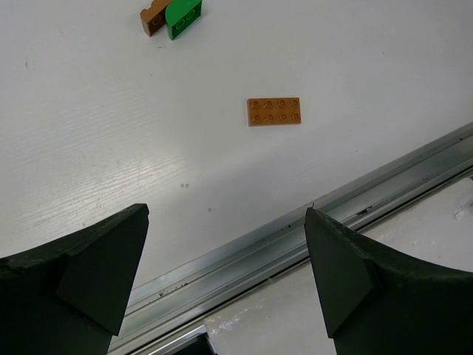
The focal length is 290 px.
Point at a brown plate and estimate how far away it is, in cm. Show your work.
Pixel: (274, 112)
Endpoints: (248, 112), (300, 110)
Span in the image = sqrt((300 - 248)**2 + (112 - 110)**2) = 52 px
Real span ~ 6.5 cm
Depth = focal length * real span / span in the image = 290 * 6.5 / 52 = 36.2 cm
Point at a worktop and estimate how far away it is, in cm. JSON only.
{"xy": [111, 111], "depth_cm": 32.1}
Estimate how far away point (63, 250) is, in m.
0.09
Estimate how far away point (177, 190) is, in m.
0.33
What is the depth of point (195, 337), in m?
0.34
